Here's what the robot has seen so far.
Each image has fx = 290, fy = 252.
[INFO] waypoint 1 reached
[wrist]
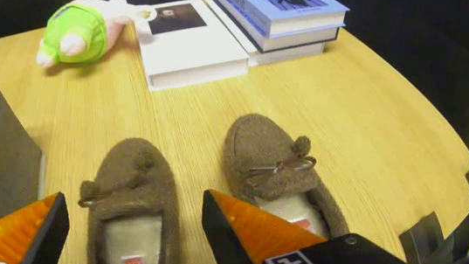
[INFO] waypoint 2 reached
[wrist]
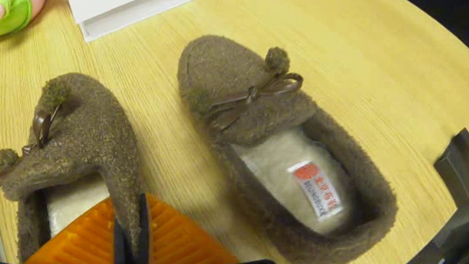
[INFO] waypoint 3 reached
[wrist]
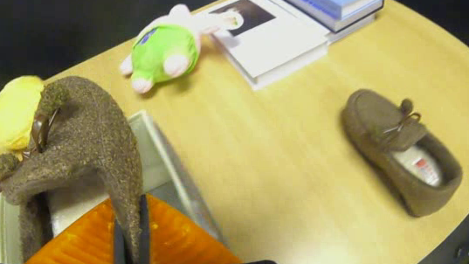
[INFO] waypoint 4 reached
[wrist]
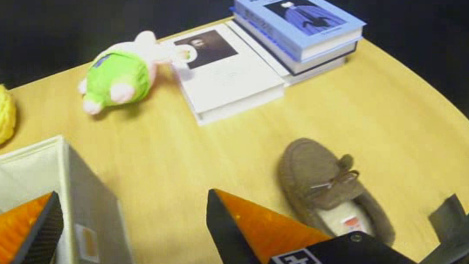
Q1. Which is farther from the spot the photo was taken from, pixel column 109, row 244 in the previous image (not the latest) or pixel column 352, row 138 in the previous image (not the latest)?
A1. pixel column 352, row 138 in the previous image (not the latest)

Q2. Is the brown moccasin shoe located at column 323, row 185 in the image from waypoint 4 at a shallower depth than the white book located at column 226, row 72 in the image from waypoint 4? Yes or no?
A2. Yes.

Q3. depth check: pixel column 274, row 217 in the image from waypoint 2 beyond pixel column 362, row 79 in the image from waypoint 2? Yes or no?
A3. No.

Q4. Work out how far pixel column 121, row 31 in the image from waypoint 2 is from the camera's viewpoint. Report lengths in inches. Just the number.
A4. 12.5

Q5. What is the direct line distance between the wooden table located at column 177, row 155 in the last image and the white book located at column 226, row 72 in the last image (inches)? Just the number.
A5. 7.7

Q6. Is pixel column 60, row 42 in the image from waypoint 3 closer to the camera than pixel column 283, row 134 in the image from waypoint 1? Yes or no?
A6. No.

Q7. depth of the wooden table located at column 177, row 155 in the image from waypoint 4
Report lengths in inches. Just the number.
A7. 17.3

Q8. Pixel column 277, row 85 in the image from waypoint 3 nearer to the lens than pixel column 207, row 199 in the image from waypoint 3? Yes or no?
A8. No.

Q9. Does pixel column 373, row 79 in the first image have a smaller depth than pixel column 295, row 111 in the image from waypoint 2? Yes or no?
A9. No.

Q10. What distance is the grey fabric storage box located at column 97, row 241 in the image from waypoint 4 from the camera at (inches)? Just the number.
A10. 9.4

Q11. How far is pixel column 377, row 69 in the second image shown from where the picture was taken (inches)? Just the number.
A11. 11.4

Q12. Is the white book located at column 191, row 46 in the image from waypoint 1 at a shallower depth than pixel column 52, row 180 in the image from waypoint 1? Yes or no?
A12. No.

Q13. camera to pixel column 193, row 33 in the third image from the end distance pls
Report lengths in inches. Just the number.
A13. 12.4

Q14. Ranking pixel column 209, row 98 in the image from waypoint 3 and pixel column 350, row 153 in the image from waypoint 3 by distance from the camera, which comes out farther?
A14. pixel column 209, row 98 in the image from waypoint 3

